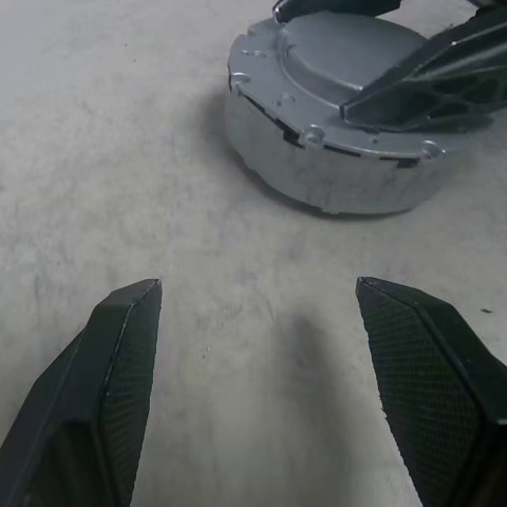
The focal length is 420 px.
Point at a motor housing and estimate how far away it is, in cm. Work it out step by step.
Position in the image: (329, 174)
Edge pixels: (225, 107), (504, 107)
Apparent size = 504 - 225 = 279 px
Real size ≈ 8.4 cm
Distance from the camera = focal length · real size / apparent size = 420 · 8.4 / 279 = 12.6 cm
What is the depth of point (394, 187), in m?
0.127
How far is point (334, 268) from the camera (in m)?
0.129
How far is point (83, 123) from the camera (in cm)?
16.8
